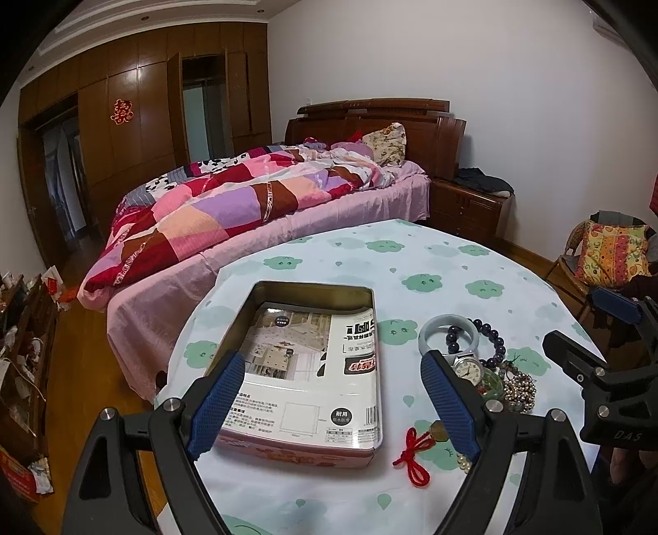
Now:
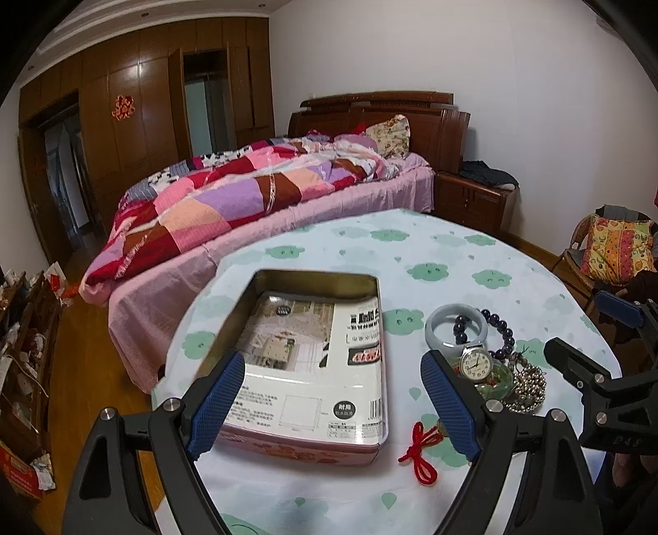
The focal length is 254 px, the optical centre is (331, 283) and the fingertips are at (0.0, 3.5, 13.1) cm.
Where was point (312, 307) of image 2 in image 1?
[310, 318]
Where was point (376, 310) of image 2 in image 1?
[371, 320]
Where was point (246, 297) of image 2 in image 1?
[246, 308]
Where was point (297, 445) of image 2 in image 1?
[297, 450]
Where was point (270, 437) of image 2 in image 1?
[272, 442]
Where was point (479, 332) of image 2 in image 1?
[470, 341]
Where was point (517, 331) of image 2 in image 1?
[508, 340]
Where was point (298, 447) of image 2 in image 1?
[298, 451]
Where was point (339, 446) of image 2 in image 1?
[337, 450]
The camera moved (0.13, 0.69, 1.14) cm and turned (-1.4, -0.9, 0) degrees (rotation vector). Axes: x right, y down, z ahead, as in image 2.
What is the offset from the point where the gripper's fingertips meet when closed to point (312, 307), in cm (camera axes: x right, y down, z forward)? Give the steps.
In image 1: (310, 318)
Lens distortion: small
With the camera's turn undone = (310, 318) rotated by (1.4, 0.9, 0) degrees = (314, 312)
Parallax in y = 312 - 307 = 5 px, too small to triangulate
Estimated depth ≈ 30.6 cm
Right of the camera = (x - centre x) · depth / focal length = (312 - 331) · 30.6 / 254 = -2.3 cm
Down from the camera = (y - centre y) · depth / focal length = (307 - 283) · 30.6 / 254 = 2.9 cm
Offset = (right, down, depth) - fingertips = (-2.3, 2.9, 30.6) - (0.0, 3.5, 13.1) = (-2.3, -0.6, 17.5) cm
Is that point where the fingertips would close? no
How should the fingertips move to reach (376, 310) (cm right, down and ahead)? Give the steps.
In image 1: (371, 320)
Lens distortion: small
With the camera's turn undone = (371, 320) rotated by (1.4, 0.9, 0) degrees = (375, 314)
Parallax in y = 314 - 310 = 4 px, too small to triangulate
Estimated depth ≈ 28.8 cm
Right of the camera = (x - centre x) · depth / focal length = (376 - 331) · 28.8 / 254 = 5.1 cm
Down from the camera = (y - centre y) · depth / focal length = (310 - 283) · 28.8 / 254 = 3.1 cm
Offset = (right, down, depth) - fingertips = (5.1, 3.1, 28.8) - (0.0, 3.5, 13.1) = (5.1, -0.4, 15.7) cm
Is that point where the fingertips would close? no
